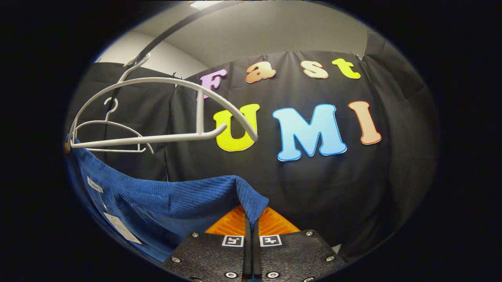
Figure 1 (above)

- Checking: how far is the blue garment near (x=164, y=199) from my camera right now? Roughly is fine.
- About 5 inches.
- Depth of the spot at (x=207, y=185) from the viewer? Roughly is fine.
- Approximately 5 inches.
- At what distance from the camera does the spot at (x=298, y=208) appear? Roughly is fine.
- About 19 inches from the camera.
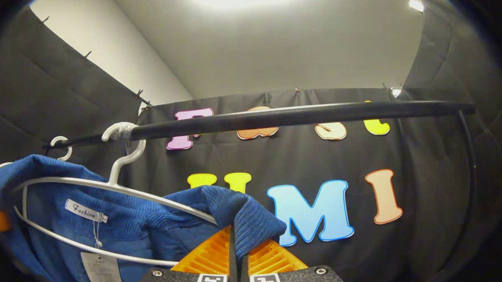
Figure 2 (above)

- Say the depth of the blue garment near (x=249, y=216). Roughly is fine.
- 5 inches or so.
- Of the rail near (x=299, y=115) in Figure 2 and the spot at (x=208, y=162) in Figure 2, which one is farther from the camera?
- The spot at (x=208, y=162) in Figure 2.
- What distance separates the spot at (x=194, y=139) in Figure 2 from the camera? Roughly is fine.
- About 39 inches from the camera.
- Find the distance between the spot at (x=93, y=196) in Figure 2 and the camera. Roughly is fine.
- The spot at (x=93, y=196) in Figure 2 sits about 6 inches away.
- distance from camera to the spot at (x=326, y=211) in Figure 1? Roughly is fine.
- That's 18 inches.
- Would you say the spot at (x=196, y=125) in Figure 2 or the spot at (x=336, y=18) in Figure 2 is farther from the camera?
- The spot at (x=336, y=18) in Figure 2 is further.
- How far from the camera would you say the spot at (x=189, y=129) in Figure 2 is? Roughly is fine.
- Close to 7 inches.
